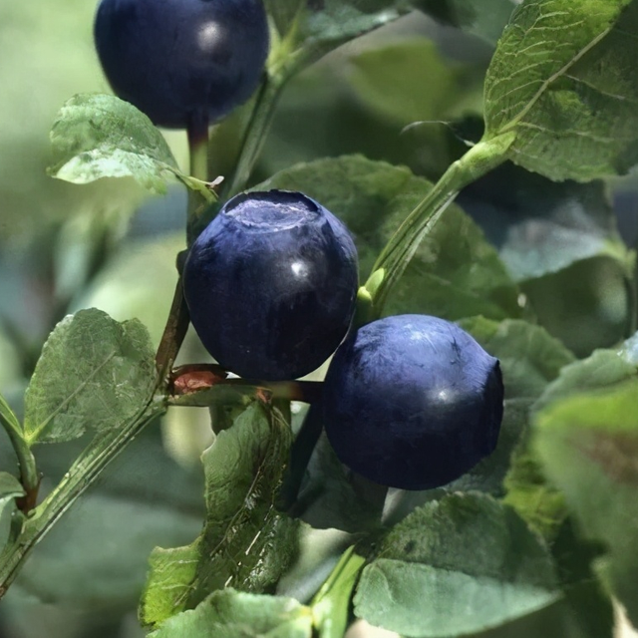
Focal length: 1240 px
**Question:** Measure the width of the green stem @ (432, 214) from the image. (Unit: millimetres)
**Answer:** I'd put it at 1 millimeter.

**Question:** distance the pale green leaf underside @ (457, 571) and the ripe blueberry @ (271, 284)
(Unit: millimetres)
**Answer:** Roughly 15 millimeters in a straight line.

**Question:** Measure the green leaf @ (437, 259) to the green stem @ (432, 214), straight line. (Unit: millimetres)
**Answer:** Somewhere around 11 millimeters.

